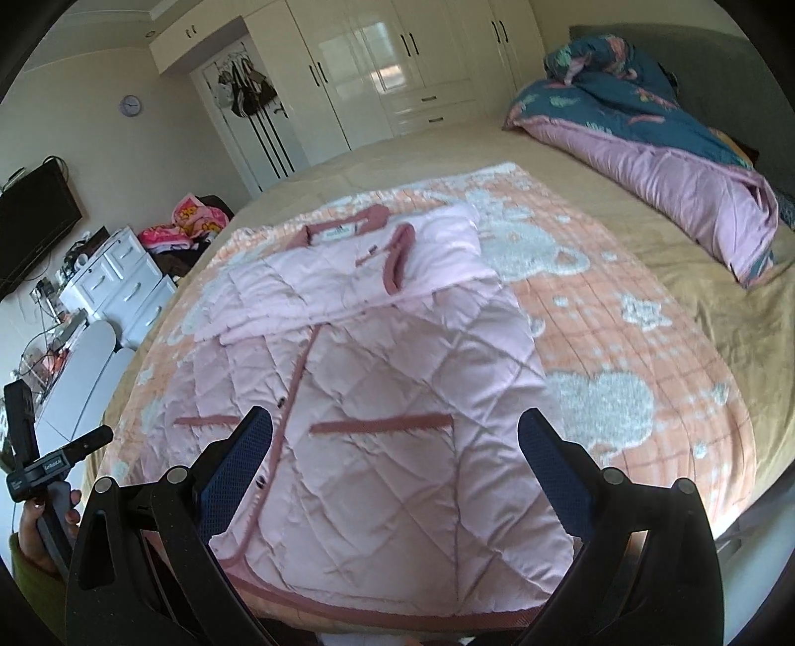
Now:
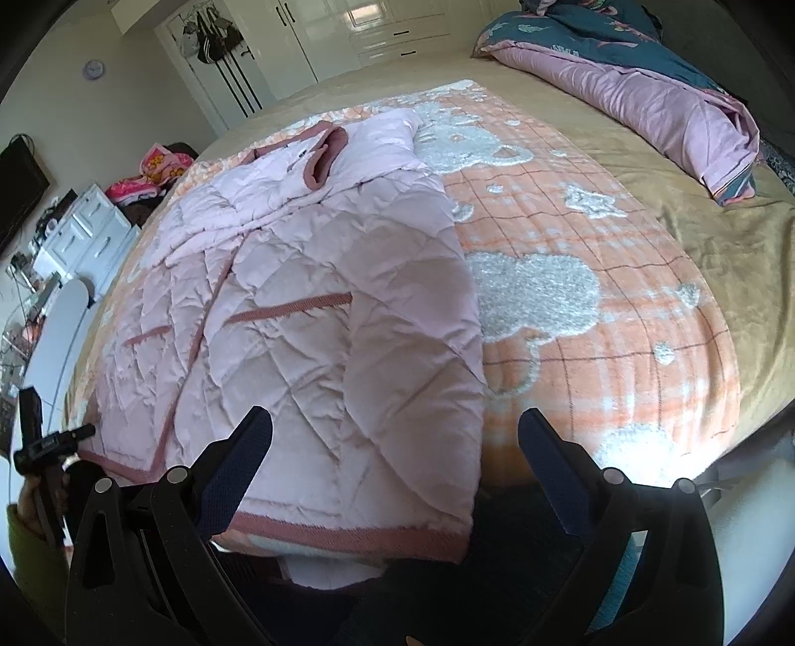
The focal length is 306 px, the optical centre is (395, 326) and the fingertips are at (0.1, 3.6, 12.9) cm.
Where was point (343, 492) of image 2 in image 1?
[460, 588]
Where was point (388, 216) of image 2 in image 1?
[476, 337]
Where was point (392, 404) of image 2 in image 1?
[507, 519]
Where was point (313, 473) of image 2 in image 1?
[432, 576]
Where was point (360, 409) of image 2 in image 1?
[478, 524]
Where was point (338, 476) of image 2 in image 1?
[456, 577]
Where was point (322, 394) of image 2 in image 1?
[438, 512]
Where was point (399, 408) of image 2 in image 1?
[514, 522]
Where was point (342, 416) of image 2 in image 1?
[457, 528]
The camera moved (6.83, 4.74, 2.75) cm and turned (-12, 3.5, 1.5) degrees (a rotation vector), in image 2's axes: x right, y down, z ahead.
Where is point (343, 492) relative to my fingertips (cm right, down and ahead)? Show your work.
Same point in image 1: (460, 588)
Lens distortion: too large to triangulate
Estimated depth ~ 15.2 cm
Right of the camera ~ -2.9 cm
Down from the camera ~ 9.3 cm
Offset = (right, down, depth) - fingertips = (-2.9, 9.3, 15.2) - (0.1, 3.6, 12.9) = (-3.0, 5.7, 2.3) cm
Is that point where the fingertips would close? no
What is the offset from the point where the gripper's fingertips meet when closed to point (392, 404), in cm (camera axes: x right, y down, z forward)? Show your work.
Same point in image 1: (507, 519)
Lens distortion: too large to triangulate
Estimated depth ~ 16.4 cm
Right of the camera = (x - centre x) * depth / focal length = (392 - 395) * 16.4 / 306 = -0.2 cm
Down from the camera = (y - centre y) * depth / focal length = (404 - 326) * 16.4 / 306 = 4.2 cm
Offset = (right, down, depth) - fingertips = (-0.2, 4.2, 16.4) - (0.1, 3.6, 12.9) = (-0.3, 0.6, 3.5) cm
Is that point where the fingertips would close? no
